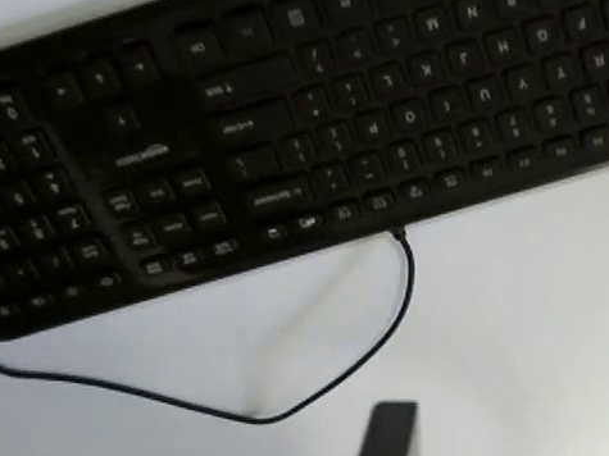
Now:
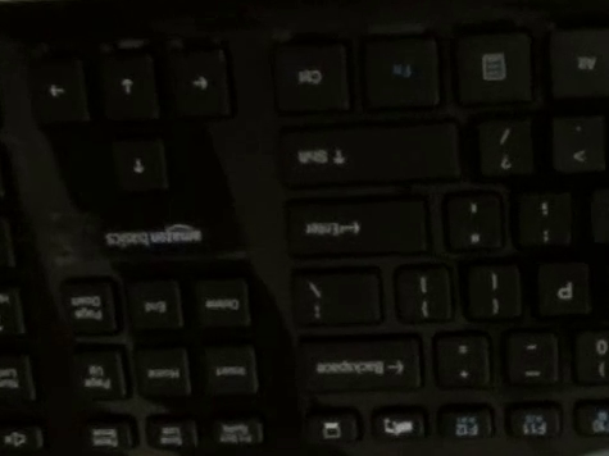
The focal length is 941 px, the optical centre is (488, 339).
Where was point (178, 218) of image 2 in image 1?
[152, 142]
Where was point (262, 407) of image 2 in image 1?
[232, 231]
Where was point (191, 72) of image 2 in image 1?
[132, 61]
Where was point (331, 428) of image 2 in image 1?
[272, 232]
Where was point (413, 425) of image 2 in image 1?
[315, 219]
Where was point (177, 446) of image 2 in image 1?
[194, 262]
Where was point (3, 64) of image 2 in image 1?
[27, 83]
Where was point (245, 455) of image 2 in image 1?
[231, 258]
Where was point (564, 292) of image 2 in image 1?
[373, 129]
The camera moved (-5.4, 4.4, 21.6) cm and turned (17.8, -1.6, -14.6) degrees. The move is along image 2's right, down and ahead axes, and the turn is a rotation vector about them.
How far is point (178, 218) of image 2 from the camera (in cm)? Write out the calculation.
Match in image 1: (152, 142)
Lens distortion: small
Corrected for the turn = (152, 142) rotated by (-17.8, 1.6, 14.6) degrees = (212, 363)
Disparity in y = 363 - 218 = 145 px
Pixels from centre = 363 - 339 = 24 px
Depth = (focal length * move down - pixels from centre * move ahead) / disparity = (941 * 4.4 - 24 * 21.6) / 145 = (4140.4 - 518.4) / 145 = 3622 / 145 = 25.0 cm
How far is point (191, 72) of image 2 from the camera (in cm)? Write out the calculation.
Match in image 1: (132, 61)
Lens distortion: small
Corrected for the turn = (132, 61) rotated by (-17.8, 1.6, 14.6) degrees = (220, 288)
Disparity in y = 288 - 72 = 216 px
Pixels from centre = 288 - 339 = -51 px
Depth = (focal length * move down - pixels from centre * move ahead) / disparity = (941 * 4.4 - (-51) * 21.6) / 216 = (4140.4 - (-1101.6)) / 216 = 5242 / 216 = 24.3 cm
